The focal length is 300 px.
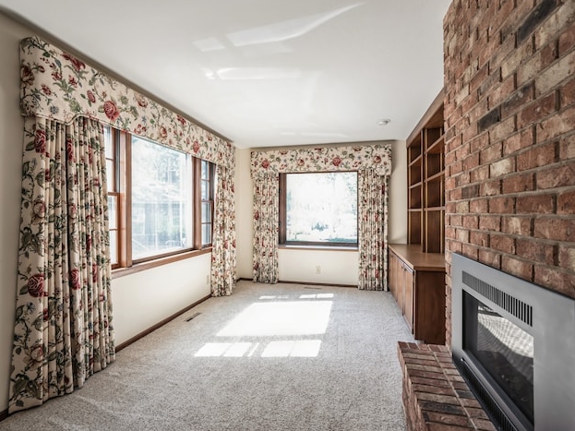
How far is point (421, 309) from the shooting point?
2.84m

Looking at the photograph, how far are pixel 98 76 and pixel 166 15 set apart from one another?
3.13 ft

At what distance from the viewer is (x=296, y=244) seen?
5.31m

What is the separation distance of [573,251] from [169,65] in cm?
262

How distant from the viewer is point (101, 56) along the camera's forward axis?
2233mm

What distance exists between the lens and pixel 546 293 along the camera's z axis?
870 mm

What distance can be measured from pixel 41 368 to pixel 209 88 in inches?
97.8

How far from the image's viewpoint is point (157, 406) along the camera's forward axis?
193 centimetres

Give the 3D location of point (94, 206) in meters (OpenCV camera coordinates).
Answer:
(-1.52, -0.07, 2.33)

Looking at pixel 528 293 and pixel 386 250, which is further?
pixel 386 250

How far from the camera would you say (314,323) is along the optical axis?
3.36 m

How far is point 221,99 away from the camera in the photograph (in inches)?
118

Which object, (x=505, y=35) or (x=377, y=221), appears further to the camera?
(x=377, y=221)

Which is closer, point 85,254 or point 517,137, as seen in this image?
point 517,137

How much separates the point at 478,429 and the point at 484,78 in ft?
4.72

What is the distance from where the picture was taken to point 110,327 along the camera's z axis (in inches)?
96.6

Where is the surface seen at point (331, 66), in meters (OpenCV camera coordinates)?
(0.35, -1.17, 2.35)

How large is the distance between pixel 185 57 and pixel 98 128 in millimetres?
909

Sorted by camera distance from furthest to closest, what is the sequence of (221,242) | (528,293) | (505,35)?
(221,242), (505,35), (528,293)

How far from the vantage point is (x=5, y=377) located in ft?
6.05

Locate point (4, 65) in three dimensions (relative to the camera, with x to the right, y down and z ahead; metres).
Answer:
(-1.74, -0.92, 1.82)

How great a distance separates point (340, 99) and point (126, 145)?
2.14m

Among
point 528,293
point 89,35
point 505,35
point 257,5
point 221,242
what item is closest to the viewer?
point 528,293
